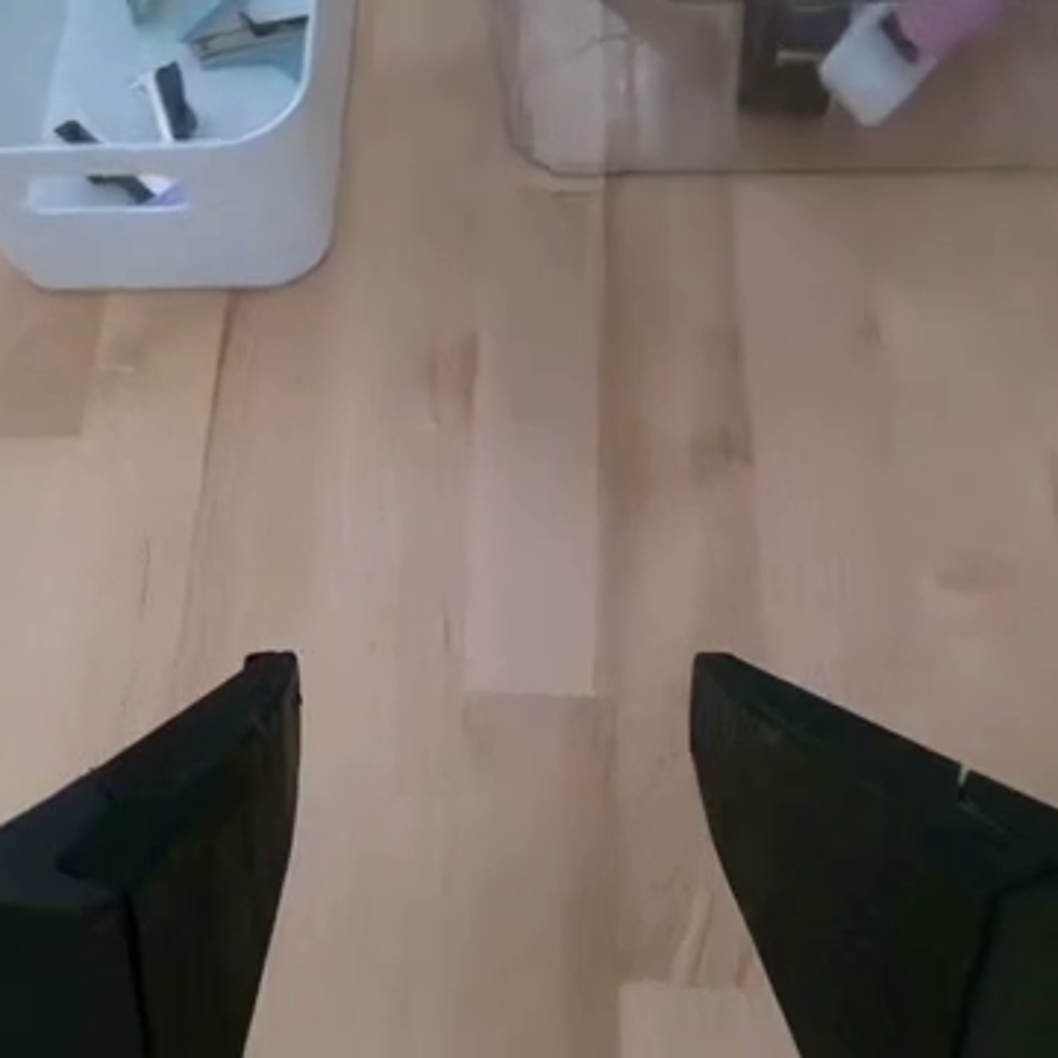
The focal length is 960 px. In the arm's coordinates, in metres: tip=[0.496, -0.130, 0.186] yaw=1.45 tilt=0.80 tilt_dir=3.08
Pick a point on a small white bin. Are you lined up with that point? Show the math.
Small white bin: at (45, 60)
Spot straight below the gripper: (497, 879)
Error right in the image ≈ -0.168 m
Error up in the image ≈ 0.307 m
Image right, in the arm's axes = (cos(yaw), sin(yaw)) = (cos(1.45), sin(1.45)) = (0.121, 0.993)
Image up, in the arm's axes = (-sin(yaw), cos(yaw)) = (-0.993, 0.121)
Move = error right * image right + error up * image up = -0.168 * (0.121, 0.993) + 0.307 * (-0.993, 0.121) = (-0.325, -0.130) m
Goal = tip + move = (0.496, -0.130) + (-0.325, -0.130) = (0.171, -0.260) m
Distance to move = sqrt((-0.325)^2 + (-0.130)^2) = 0.350 m
Lined up (within 0.02 m)? 0.350 >= 0.02, so no
